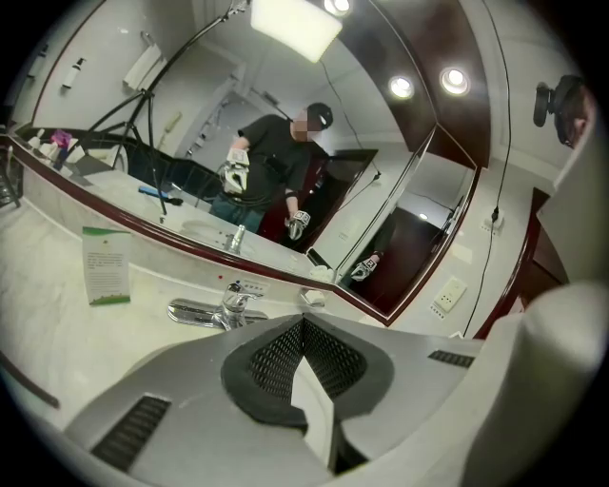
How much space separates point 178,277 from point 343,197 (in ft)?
4.017

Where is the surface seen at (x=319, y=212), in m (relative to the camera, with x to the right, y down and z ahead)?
(0.181, -0.287, 1.431)

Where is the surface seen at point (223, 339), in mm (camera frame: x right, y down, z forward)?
(-44, 55, 66)

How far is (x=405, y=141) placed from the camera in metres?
0.765

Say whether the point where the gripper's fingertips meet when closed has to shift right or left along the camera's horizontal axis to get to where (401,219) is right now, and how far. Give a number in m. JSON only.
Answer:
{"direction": "right", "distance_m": 0.650}

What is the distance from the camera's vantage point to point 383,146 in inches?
41.12

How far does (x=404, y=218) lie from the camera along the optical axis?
81.6 centimetres

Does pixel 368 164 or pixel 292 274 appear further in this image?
pixel 368 164

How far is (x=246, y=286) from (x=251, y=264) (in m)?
0.083

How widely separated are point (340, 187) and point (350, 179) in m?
0.130

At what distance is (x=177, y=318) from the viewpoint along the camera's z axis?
0.748ft

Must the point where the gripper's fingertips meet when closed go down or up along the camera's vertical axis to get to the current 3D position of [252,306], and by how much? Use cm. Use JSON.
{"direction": "down", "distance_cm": 15.2}

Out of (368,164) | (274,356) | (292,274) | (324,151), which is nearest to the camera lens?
(274,356)

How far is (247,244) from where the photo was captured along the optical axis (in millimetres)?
782

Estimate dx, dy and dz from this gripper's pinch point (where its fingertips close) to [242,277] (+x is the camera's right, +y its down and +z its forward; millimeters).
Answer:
(-178, 52, 280)

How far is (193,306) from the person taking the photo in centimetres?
27.7

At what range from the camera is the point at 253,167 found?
2.779 ft

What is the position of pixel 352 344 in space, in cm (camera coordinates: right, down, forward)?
(2.7, 5.4, 6.3)

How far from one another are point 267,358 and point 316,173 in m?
1.870

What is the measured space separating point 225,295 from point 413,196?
3.738ft

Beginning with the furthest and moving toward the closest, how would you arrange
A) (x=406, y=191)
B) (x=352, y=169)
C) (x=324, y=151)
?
(x=324, y=151), (x=352, y=169), (x=406, y=191)

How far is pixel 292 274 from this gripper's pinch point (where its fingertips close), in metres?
0.375

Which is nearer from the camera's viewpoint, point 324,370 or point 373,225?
point 324,370

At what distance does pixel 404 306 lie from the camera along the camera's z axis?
59.1cm

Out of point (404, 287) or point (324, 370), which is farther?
point (404, 287)

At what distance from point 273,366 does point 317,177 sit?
1877 millimetres

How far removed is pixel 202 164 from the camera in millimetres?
1644
